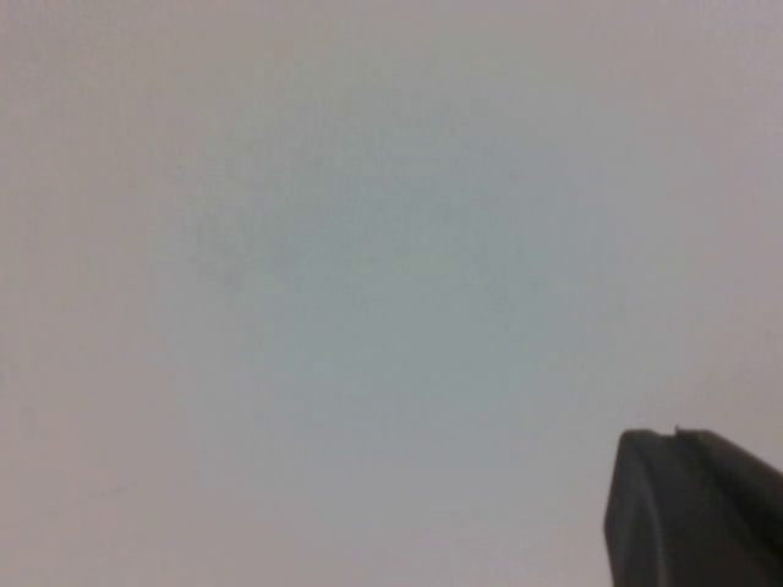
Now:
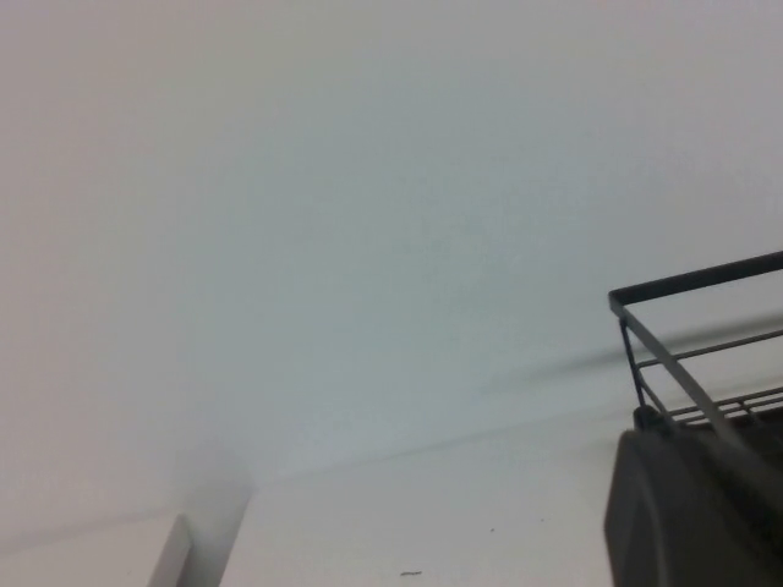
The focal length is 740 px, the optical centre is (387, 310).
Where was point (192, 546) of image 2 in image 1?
out of view
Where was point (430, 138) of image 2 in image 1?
[552, 403]
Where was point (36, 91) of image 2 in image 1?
[198, 393]
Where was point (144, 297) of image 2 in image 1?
[293, 567]
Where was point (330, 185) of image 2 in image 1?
[461, 451]
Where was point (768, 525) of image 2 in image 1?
on the gripper
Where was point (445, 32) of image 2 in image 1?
[557, 311]
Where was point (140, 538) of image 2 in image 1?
out of view
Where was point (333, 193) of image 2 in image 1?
[464, 459]
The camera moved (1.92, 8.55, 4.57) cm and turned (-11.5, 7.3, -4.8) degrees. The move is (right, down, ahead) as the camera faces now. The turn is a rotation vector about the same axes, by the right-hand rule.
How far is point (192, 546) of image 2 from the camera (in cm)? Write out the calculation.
Match in image 1: out of view, so can't triangulate
Estimated depth ≈ 65.3 cm
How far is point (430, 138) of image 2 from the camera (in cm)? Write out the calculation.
Match in image 1: (552, 403)
Lens distortion: small
With the camera's turn undone = (552, 403) rotated by (11.5, -7.3, 4.8) degrees = (452, 263)
Disparity in y = 263 - 138 = 125 px
Pixels from centre = 263 - 310 = -47 px
Depth = (focal length * move down - pixels from centre * move ahead) / disparity = (740 * 8.55 - (-47) * 4.57) / 125 = (6327 - (-214.79)) / 125 = 6541.79 / 125 = 52.3 cm
